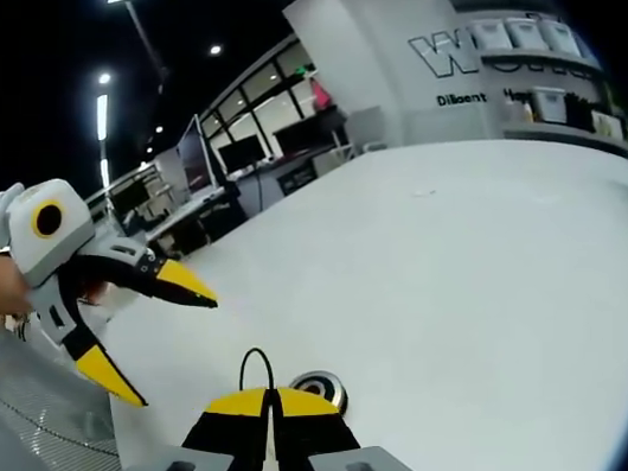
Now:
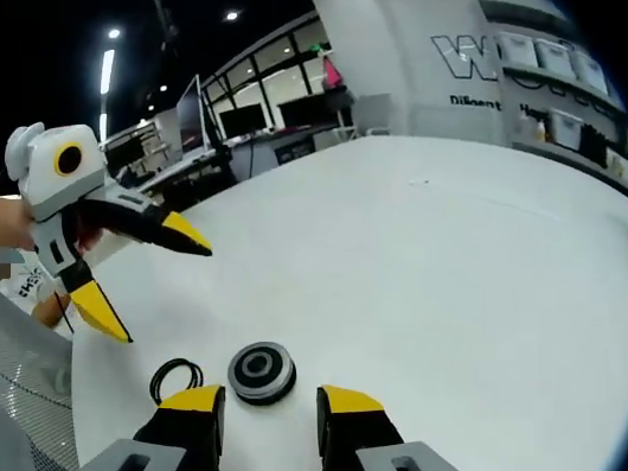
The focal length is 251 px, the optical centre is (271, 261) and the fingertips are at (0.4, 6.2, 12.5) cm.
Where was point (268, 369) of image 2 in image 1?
[322, 396]
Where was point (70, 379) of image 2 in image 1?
[113, 428]
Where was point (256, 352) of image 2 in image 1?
[308, 382]
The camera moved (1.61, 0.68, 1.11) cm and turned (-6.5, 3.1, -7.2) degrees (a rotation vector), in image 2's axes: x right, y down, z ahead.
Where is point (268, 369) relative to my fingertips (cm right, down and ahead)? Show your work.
Match in image 1: (322, 396)
Lens distortion: too large to triangulate
Estimated depth ≈ 14.2 cm
Right of the camera ≈ -0.2 cm
Down from the camera ≈ 6.5 cm
From the fingertips = (right, down, depth) - fingertips = (-0.2, 6.5, 14.2) - (0.4, 6.2, 12.5) = (-0.6, 0.3, 1.7) cm
Is that point where the fingertips would close? no
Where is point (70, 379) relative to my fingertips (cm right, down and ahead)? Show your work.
Match in image 1: (113, 428)
Lens distortion: too large to triangulate
Estimated depth ≈ 19.3 cm
Right of the camera ≈ -22.9 cm
Down from the camera ≈ 13.3 cm
From the fingertips = (right, down, depth) - fingertips = (-22.9, 13.3, 19.3) - (0.4, 6.2, 12.5) = (-23.3, 7.1, 6.8) cm
Is that point where the fingertips would close? no
